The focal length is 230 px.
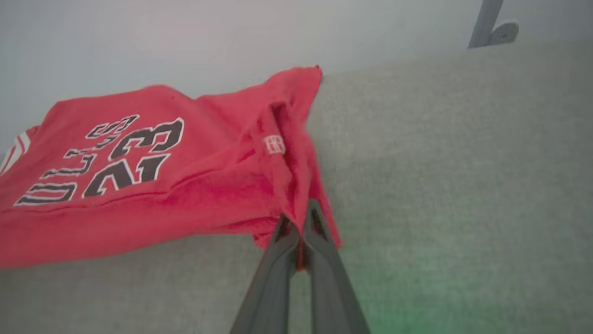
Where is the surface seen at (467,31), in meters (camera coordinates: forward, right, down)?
(0.297, 0.233, -0.182)

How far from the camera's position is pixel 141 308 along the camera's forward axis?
0.450 feet

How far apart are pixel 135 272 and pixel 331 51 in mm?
315

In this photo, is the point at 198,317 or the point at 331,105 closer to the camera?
the point at 198,317

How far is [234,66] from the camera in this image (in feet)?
1.038

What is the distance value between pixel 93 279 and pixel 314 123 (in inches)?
8.00

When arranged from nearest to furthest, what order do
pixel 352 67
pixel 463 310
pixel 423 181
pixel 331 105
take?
pixel 463 310 < pixel 423 181 < pixel 331 105 < pixel 352 67

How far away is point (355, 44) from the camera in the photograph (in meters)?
0.299

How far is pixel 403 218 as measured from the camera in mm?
129

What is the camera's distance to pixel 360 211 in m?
0.137

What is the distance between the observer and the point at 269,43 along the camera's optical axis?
0.293 m

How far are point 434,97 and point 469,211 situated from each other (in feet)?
0.309

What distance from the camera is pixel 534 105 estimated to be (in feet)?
0.494

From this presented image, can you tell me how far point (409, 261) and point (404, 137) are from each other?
0.273 ft

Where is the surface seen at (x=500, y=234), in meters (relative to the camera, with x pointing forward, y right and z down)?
(0.114, 0.106, 0.035)

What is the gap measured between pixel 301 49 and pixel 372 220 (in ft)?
0.834

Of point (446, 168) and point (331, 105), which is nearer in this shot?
point (446, 168)

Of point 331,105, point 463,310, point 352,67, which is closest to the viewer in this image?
point 463,310

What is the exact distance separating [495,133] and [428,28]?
0.701 feet

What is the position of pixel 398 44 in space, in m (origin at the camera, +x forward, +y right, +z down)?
(0.301, 0.138, -0.163)

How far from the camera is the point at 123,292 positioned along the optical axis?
0.147 metres

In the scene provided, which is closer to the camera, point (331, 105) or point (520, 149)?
point (520, 149)

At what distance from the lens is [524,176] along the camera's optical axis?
126 mm
